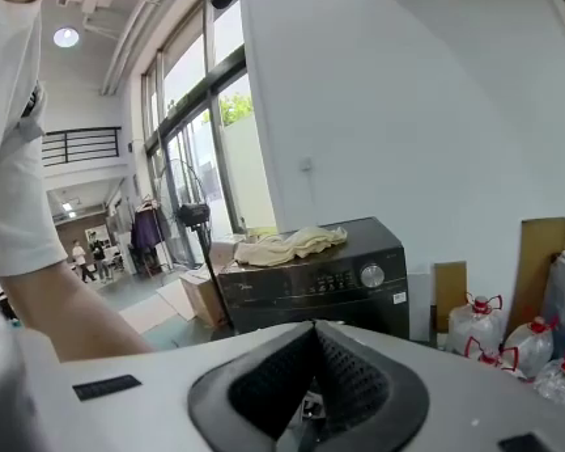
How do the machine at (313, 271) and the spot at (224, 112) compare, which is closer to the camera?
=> machine at (313, 271)
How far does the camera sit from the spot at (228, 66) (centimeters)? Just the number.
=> 192.8
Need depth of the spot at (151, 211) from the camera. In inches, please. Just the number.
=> 134.1
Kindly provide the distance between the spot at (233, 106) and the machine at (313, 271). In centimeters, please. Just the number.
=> 232.2
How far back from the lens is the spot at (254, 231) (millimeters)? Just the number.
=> 2420
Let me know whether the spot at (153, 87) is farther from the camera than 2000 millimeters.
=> yes
